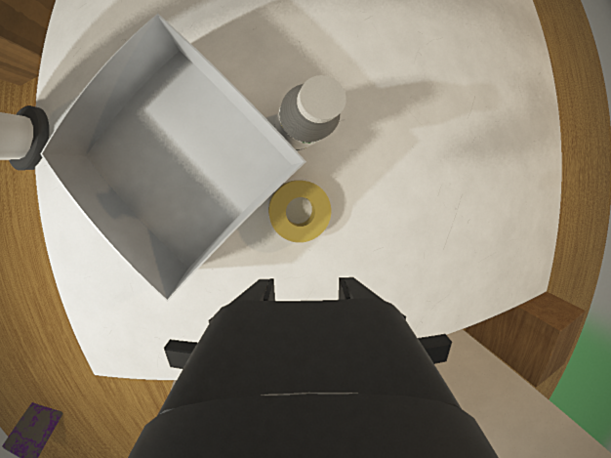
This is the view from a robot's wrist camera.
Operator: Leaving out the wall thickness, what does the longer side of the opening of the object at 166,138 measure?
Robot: 19.7 centimetres
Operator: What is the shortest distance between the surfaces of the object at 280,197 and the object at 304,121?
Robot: 3.3 centimetres
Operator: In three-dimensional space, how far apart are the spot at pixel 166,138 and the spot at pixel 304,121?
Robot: 17.9 centimetres
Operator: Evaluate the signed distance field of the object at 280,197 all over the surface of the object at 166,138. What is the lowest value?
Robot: 0.7 centimetres
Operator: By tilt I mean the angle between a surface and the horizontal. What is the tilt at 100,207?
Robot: 90 deg
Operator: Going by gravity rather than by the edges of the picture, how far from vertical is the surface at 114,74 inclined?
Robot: 0 deg
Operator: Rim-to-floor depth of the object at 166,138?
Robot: 8.4 centimetres
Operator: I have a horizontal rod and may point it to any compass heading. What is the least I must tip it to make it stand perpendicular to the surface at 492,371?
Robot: 0 deg
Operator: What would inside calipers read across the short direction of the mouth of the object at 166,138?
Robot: 17.1 centimetres
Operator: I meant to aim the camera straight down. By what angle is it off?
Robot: 15 deg
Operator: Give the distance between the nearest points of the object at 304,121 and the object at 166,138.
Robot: 0.5 centimetres
